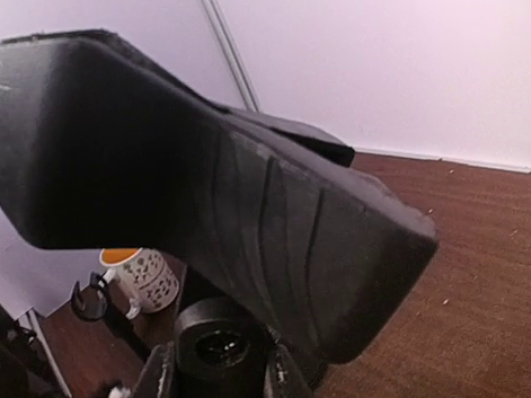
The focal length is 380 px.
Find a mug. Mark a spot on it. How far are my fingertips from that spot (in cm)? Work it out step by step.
Where the fingertips would meet: at (222, 362), depth: about 9.2 cm
Mug: at (144, 275), depth: about 55.4 cm
Forward = object depth - fingertip depth = 55.4 - 9.2 = 46.2 cm
Right of the fingertips: about -11.0 cm
Down from the fingertips: about 12.4 cm
Total distance = sqrt(forward^2 + right^2 + down^2) = sqrt(46.2^2 + (-11.0)^2 + 12.4^2) = 49.1 cm
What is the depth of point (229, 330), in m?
0.077
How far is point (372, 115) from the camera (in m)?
0.733
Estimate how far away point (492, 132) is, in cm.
53.6
